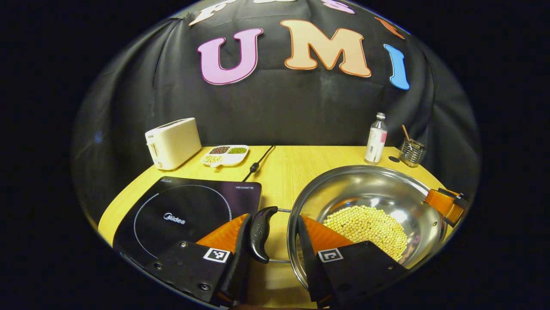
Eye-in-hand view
Please tell me the depth of the spot at column 299, row 164 as seen from the camera.
40.2 cm
Work out which of the spot at column 210, row 178 and the induction cooktop at pixel column 189, row 211 is closer to the camera.
the induction cooktop at pixel column 189, row 211
Say which is more distant from the camera: the spot at column 167, row 122 or the spot at column 339, row 66.
the spot at column 167, row 122
What margin of depth does the spot at column 218, row 103 have over the spot at column 292, row 162?
8.6 cm
Estimate the true distance between the induction cooktop at pixel column 189, row 211 and the spot at column 339, row 66.
63.4 cm
Give the depth of the spot at column 387, row 147 relative to the camera.
49.6 cm
Estimate the distance that separates the spot at column 210, row 178 and the spot at column 387, row 147.
74.5 cm
